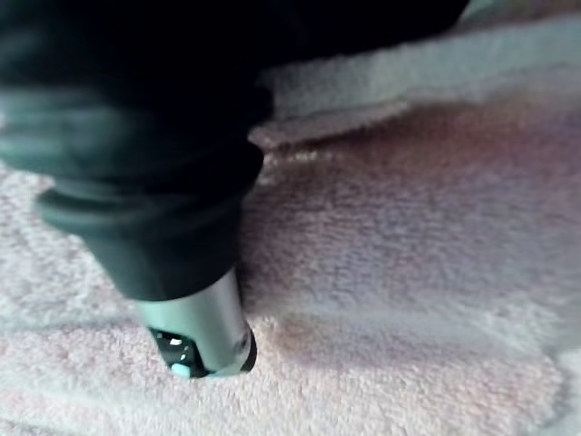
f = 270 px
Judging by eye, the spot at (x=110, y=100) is 91 millimetres from the camera.
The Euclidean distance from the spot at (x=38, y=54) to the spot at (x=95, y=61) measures 15 millimetres.
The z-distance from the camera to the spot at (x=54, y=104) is 92 millimetres.
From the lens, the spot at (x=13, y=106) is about 92 millimetres away.
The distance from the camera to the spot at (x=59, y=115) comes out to 95 millimetres.
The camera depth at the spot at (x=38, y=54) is 79 millimetres.
